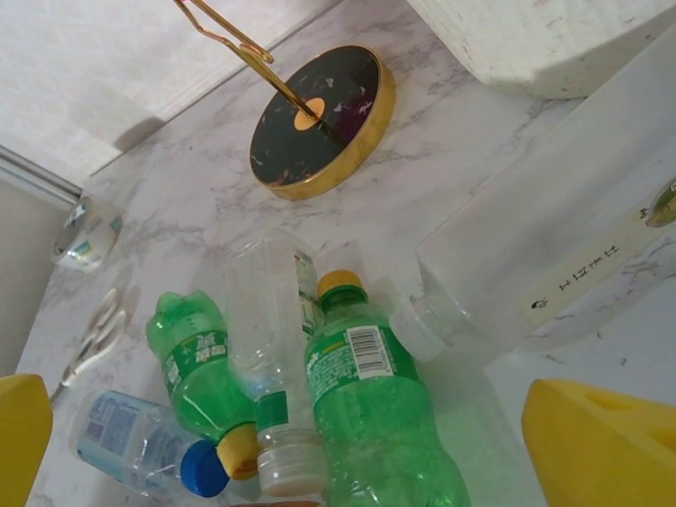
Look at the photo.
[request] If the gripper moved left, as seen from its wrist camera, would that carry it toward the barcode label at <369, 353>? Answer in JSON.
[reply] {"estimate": "no"}
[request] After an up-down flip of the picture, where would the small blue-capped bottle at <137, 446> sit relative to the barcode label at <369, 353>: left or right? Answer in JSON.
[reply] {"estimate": "left"}
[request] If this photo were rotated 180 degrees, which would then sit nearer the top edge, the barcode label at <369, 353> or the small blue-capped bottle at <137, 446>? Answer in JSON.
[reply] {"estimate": "the small blue-capped bottle"}
